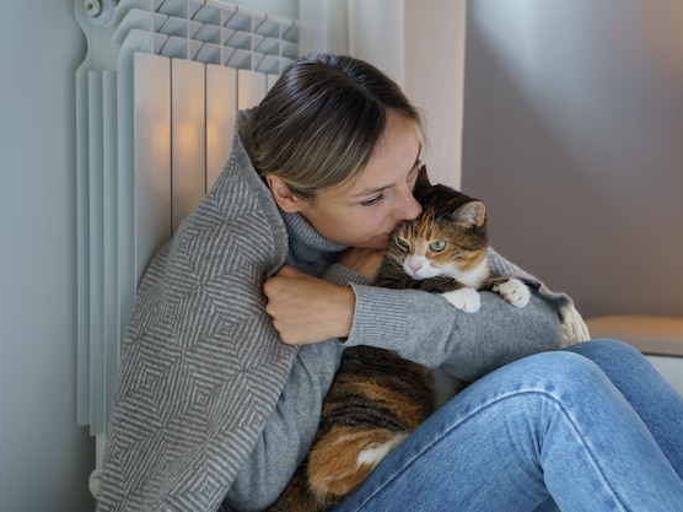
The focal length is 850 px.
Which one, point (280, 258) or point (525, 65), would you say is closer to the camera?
point (280, 258)

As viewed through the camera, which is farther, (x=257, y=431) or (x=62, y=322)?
(x=62, y=322)

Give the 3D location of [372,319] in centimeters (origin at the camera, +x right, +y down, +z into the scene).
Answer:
(4, 9, 115)

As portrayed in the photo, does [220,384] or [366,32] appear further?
[366,32]

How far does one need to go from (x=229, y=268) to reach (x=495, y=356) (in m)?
0.41

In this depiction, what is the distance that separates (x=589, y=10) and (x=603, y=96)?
9.6 inches

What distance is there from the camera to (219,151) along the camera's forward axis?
1440mm

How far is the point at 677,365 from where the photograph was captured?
1847 mm

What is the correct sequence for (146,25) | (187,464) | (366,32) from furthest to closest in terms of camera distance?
(366,32) → (146,25) → (187,464)

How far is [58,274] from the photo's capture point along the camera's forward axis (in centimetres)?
133

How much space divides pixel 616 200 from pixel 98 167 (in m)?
1.62

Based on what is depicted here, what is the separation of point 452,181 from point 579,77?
0.80 meters

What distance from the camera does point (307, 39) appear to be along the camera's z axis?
5.19 ft

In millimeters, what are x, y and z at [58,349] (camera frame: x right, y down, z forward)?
(-446, 147, 1338)

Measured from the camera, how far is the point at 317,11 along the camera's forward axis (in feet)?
5.19

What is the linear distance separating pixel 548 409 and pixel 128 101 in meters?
0.74

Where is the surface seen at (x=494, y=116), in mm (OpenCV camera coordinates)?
(457, -418, 2556)

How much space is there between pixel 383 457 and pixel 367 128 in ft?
1.48

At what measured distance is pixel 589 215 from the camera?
8.14ft

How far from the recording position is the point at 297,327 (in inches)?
45.0

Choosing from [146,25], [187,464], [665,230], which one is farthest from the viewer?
[665,230]

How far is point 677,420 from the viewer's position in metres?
1.21

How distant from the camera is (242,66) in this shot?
1.50m
